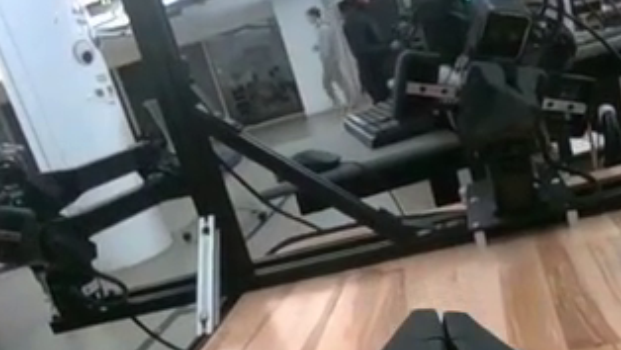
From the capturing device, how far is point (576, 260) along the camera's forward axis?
60.5 centimetres

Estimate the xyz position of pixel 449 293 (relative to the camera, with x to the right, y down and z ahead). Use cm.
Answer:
(13.9, 11.8, 62.1)

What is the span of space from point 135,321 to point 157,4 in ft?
1.336

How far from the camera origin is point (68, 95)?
4.155 metres

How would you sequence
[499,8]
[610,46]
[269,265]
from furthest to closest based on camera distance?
[610,46], [269,265], [499,8]

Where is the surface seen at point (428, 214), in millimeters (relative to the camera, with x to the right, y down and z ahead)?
(164, 55, 875)

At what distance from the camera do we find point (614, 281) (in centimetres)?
53.5

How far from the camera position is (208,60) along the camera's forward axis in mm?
5077

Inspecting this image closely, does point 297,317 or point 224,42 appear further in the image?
point 224,42

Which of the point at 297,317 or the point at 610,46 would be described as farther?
the point at 610,46

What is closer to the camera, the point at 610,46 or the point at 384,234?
the point at 384,234

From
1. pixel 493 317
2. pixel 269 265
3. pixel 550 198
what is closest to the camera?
pixel 493 317

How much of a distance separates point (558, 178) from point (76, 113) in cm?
384.7

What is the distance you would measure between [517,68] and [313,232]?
1.354 ft

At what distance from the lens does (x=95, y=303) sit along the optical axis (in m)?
0.887

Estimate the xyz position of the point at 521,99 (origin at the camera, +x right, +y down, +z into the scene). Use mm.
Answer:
(213, -75, 635)

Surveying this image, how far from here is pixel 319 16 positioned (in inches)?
203.13

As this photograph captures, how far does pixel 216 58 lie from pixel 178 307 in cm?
439.5

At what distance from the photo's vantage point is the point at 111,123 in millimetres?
4243

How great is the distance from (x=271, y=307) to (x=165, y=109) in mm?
262

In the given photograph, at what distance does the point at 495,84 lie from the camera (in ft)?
2.065

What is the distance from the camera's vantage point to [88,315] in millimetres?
879

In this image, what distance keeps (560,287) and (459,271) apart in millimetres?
130
